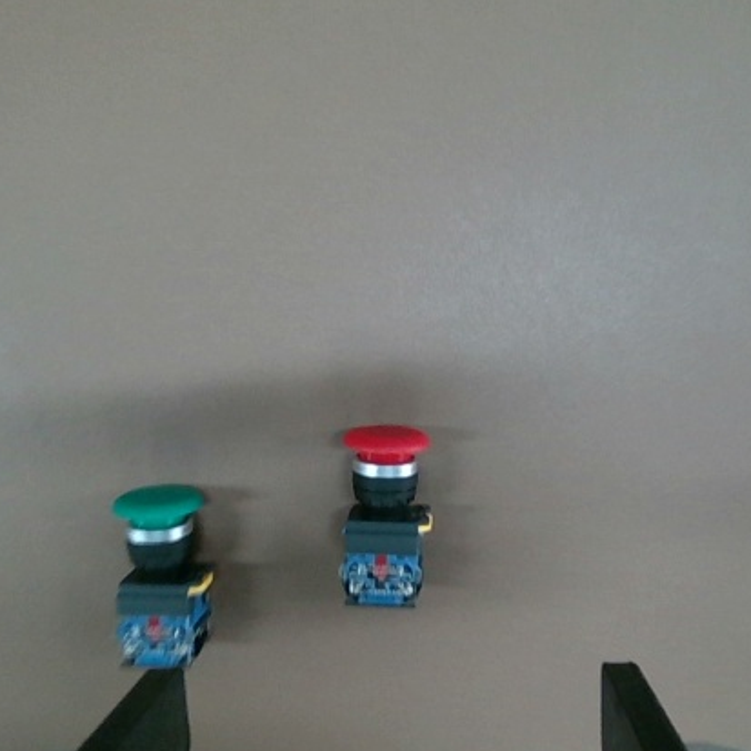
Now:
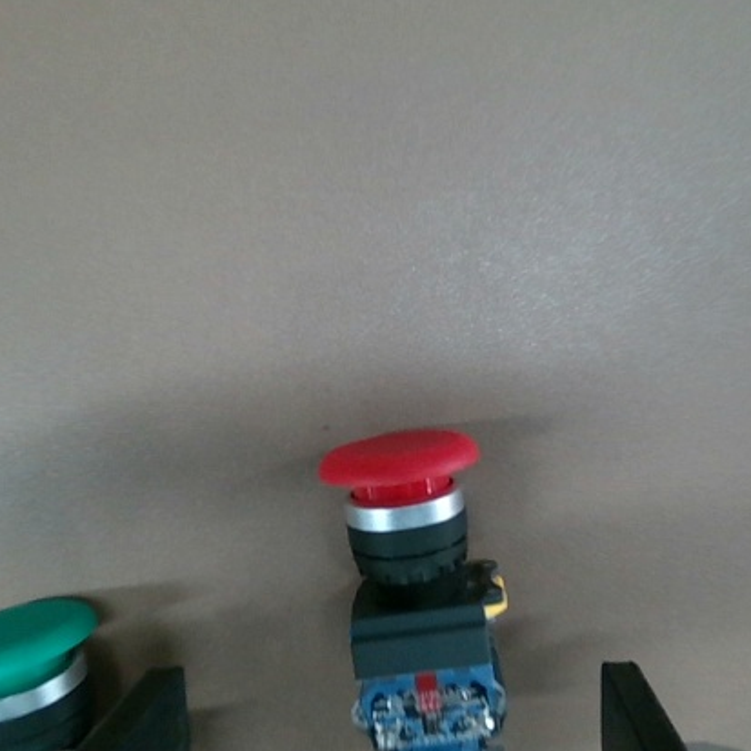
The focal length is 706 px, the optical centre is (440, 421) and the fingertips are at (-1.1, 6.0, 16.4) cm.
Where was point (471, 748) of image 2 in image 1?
[399, 600]
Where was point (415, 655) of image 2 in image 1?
[377, 545]
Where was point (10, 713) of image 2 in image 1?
[152, 539]
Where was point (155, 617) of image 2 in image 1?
[231, 506]
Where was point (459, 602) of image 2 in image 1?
[405, 521]
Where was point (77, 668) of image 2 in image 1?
[188, 525]
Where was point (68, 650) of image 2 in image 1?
[186, 514]
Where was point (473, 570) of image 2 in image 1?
[416, 507]
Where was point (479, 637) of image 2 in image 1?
[413, 541]
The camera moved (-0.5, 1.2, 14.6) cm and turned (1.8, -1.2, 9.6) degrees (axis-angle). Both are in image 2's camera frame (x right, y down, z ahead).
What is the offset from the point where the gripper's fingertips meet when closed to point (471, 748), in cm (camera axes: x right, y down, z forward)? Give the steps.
In image 1: (399, 600)
Lens distortion: small
Without the rotation = (399, 600) rotated by (-1.8, 1.2, -9.6) degrees = (446, 627)
Parallax in y = 627 - 748 = -121 px
Pixels from centre = 627 - 421 = 206 px
Depth = (focal length * move down - pixels from centre * move ahead) / parallax = (706 * 1.2 - 206 * 14.6) / (-121) = (847.2 - 3007.6) / (-121) = -2160.4 / (-121) = 17.9 cm
Right of the camera = (x - centre x) * depth / focal length = (471 - 440) * 17.9 / 706 = 0.8 cm
Down from the camera = (y - centre y) * depth / focal length = (748 - 421) * 17.9 / 706 = 8.3 cm
Offset = (right, down, depth) - fingertips = (0.8, 8.3, 17.9) - (-1.1, 6.0, 16.4) = (1.9, 2.3, 1.5) cm
If I closed now, would that point be between the fingertips? no
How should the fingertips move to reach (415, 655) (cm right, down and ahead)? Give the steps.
In image 1: (377, 545)
Lens distortion: small
Without the rotation = (377, 545) rotated by (-1.8, 1.2, -9.6) degrees = (415, 575)
Parallax in y = 575 - 655 = -80 px
Pixels from centre = 575 - 421 = 154 px
Depth = (focal length * move down - pixels from centre * move ahead) / parallax = (706 * 1.2 - 154 * 14.6) / (-80) = (847.2 - 2248.4) / (-80) = -1401.2 / (-80) = 17.5 cm
Right of the camera = (x - centre x) * depth / focal length = (415 - 440) * 17.5 / 706 = -0.6 cm
Down from the camera = (y - centre y) * depth / focal length = (655 - 421) * 17.5 / 706 = 5.8 cm
Offset = (right, down, depth) - fingertips = (-0.6, 5.8, 17.5) - (-1.1, 6.0, 16.4) = (0.5, -0.2, 1.1) cm
If I closed now, would that point be between the fingertips? maybe
